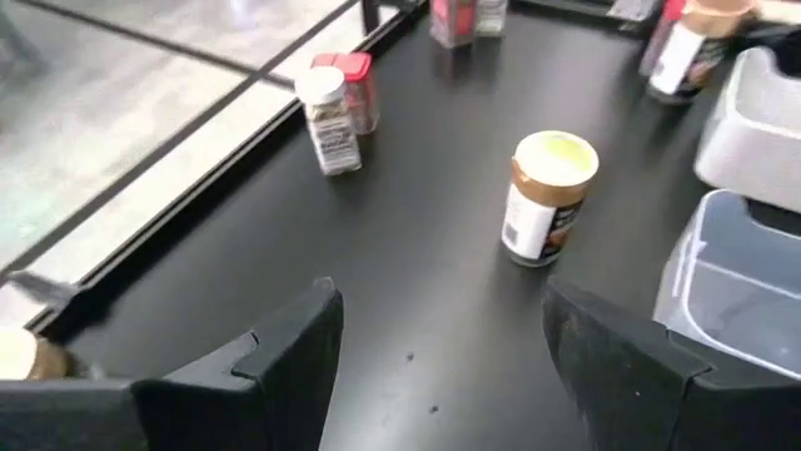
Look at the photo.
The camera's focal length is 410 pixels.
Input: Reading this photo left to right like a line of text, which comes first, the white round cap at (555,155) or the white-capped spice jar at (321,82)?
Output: The white-capped spice jar.
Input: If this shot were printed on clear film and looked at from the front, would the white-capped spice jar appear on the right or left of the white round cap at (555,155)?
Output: Left.
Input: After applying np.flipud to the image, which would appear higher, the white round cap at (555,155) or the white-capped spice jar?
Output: The white round cap.
